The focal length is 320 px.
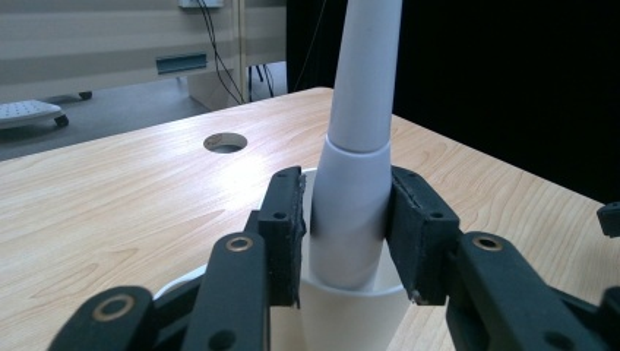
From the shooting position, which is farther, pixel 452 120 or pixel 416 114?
pixel 416 114

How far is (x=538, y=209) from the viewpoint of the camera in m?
0.309

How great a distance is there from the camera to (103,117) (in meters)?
1.586

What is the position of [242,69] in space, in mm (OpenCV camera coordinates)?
(-316, -493, 1470)

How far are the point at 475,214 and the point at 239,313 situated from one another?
297 mm

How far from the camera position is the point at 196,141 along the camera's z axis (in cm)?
36.4

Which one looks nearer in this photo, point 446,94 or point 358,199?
point 358,199

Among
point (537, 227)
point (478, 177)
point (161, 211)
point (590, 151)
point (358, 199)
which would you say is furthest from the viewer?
point (590, 151)

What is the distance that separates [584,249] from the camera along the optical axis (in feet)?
0.877

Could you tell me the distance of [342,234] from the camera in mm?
88

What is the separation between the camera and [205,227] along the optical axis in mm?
253

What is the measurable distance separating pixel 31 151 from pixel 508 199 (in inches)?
65.98

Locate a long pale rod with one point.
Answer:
[354, 146]

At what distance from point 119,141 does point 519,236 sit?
0.412 metres

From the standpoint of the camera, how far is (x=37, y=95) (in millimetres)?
1034

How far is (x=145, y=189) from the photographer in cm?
28.6

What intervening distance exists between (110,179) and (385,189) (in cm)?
29.1

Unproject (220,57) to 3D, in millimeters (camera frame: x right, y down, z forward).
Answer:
(-392, -513, 1375)
